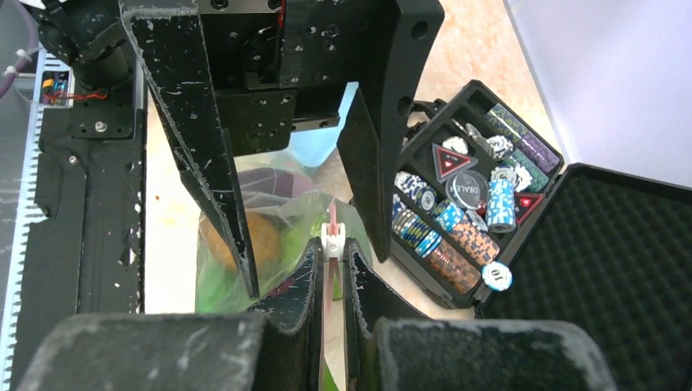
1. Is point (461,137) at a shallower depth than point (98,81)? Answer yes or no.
no
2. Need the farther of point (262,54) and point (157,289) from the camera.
point (157,289)
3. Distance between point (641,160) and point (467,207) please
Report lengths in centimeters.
about 32.1 cm
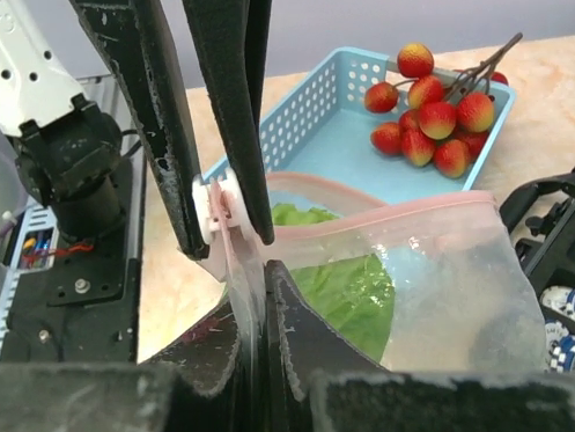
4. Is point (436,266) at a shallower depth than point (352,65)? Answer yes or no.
yes
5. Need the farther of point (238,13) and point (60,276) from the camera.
point (60,276)
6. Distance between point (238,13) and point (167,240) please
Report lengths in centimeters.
about 44.5 cm
